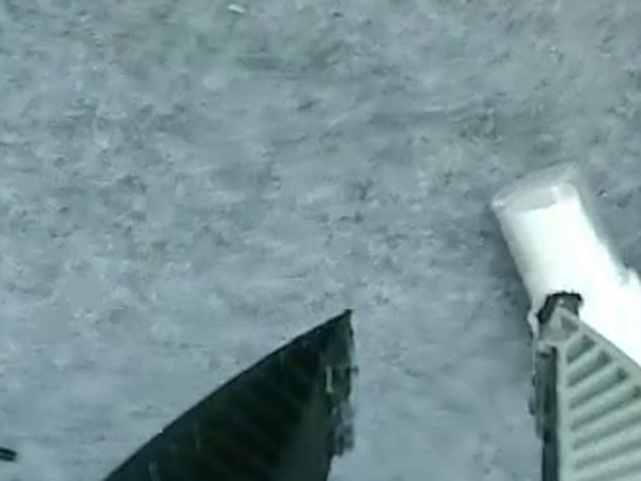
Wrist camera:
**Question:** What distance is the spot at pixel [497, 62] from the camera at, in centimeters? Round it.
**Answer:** The spot at pixel [497, 62] appears at a camera distance of 17 centimetres.

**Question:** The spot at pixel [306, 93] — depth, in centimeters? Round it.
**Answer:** The z-distance from the camera to the spot at pixel [306, 93] is 17 centimetres.

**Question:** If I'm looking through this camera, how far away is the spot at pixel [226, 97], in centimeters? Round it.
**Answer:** From the lens, the spot at pixel [226, 97] is about 17 centimetres away.

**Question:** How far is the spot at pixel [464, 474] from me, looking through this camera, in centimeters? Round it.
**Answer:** The distance from the camera to the spot at pixel [464, 474] comes out to 19 centimetres.

